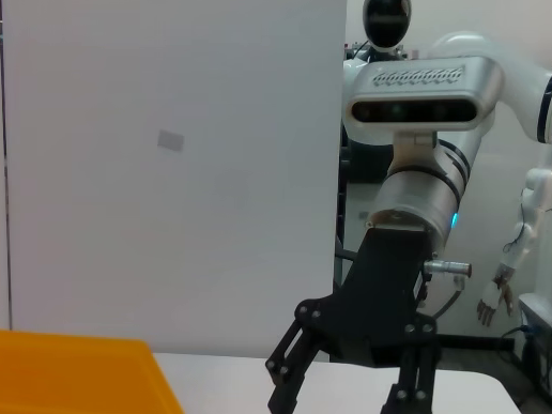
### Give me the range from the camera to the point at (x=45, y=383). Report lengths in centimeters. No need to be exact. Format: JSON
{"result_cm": 52}

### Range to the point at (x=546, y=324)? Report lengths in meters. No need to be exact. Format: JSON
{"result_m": 2.50}

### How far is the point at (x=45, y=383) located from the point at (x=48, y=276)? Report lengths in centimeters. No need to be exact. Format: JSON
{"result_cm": 30}

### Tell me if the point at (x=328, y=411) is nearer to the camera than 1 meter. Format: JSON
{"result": true}

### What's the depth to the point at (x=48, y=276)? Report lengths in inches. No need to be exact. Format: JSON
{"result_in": 31}

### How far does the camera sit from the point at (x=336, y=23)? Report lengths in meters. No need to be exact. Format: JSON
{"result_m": 0.74}

